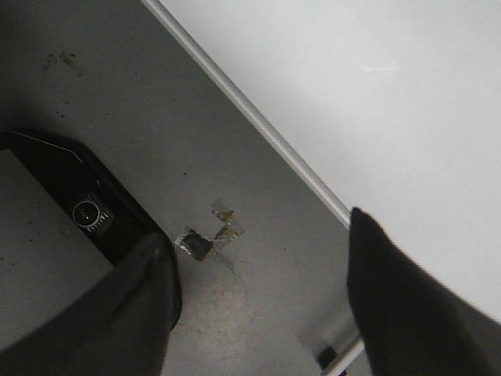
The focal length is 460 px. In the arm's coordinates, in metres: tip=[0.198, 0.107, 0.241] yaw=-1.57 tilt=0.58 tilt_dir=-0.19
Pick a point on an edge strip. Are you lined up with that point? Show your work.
Edge strip: pixel (238, 100)
Where the gripper would land: (212, 239)
Error right in the image ~ 0.016 m
Error up in the image ~ 0.133 m
Image right, in the arm's axes = (cos(yaw), sin(yaw)) = (cos(-1.57), sin(-1.57)) = (0.001, -1.000)
Image up, in the arm's axes = (-sin(yaw), cos(yaw)) = (1.000, 0.001)
Move = error right * image right + error up * image up = 0.016 * (0.001, -1.000) + 0.133 * (1.000, 0.001) = (0.133, -0.016) m
Goal = tip + move = (0.198, 0.107) + (0.133, -0.016) = (0.331, 0.091) m
Distance to move = sqrt(0.133**2 + (-0.016)**2) = 0.134 m
Lined up (within 0.02 m)? 0.134 >= 0.02, so no
